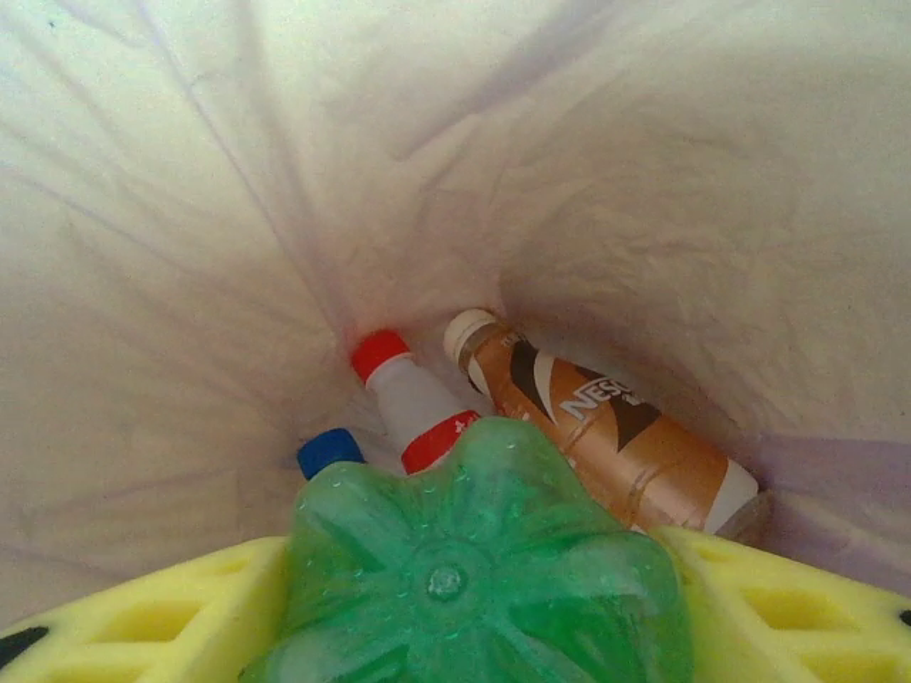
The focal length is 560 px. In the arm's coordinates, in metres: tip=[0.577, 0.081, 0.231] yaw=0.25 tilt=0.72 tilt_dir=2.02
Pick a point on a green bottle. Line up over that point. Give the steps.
Green bottle: at (477, 571)
Where the gripper would land: (469, 559)
Gap right in the image ≈ 0.004 m
Gap up in the image ≈ 0.001 m
Image right, in the arm's axes = (cos(yaw), sin(yaw)) = (cos(0.25), sin(0.25)) = (0.969, 0.247)
Image up, in the arm's axes = (-sin(yaw), cos(yaw)) = (-0.247, 0.969)
Move = gap right × image right + gap up × image up = 0.004 × (0.969, 0.247) + 0.001 × (-0.247, 0.969) = (0.004, 0.002) m
Target = tip + move = (0.577, 0.081) + (0.004, 0.002) = (0.581, 0.083) m
Distance to move = √(0.004² + 0.002²) = 0.004 m
Already lined up (within 0.02 m)? 0.004 < 0.02, so yes
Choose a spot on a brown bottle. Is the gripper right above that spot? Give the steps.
Brown bottle: at (612, 429)
Where the gripper would land: (469, 559)
Gap right in the image ≈ 0.036 m
Gap up in the image ≈ 0.034 m
Image right, in the arm's axes = (cos(yaw), sin(yaw)) = (cos(0.25), sin(0.25)) = (0.969, 0.247)
Image up, in the arm's axes = (-sin(yaw), cos(yaw)) = (-0.247, 0.969)
Move = gap right × image right + gap up × image up = 0.036 × (0.969, 0.247) + 0.034 × (-0.247, 0.969) = (0.026, 0.042) m
Target = tip + move = (0.577, 0.081) + (0.026, 0.042) = (0.603, 0.123) m
Distance to move = √(0.026² + 0.042²) = 0.049 m
Lined up (within 0.02 m)? 0.049 ≥ 0.02, so no
